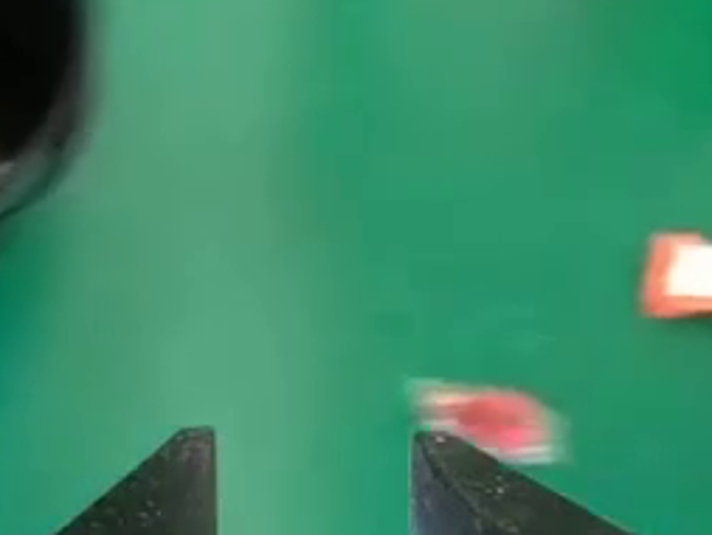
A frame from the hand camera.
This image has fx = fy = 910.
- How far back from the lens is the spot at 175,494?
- 8.3 cm
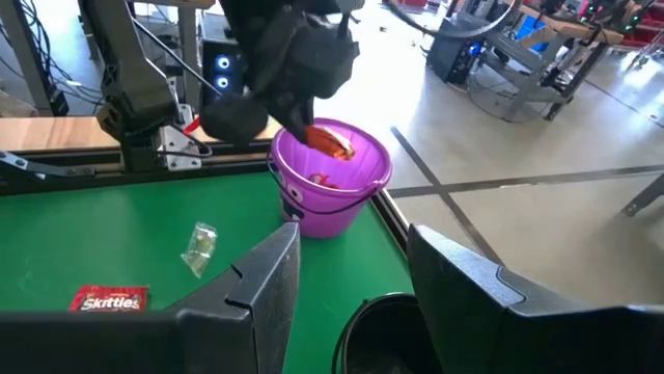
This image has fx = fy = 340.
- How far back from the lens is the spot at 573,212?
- 218.2 cm
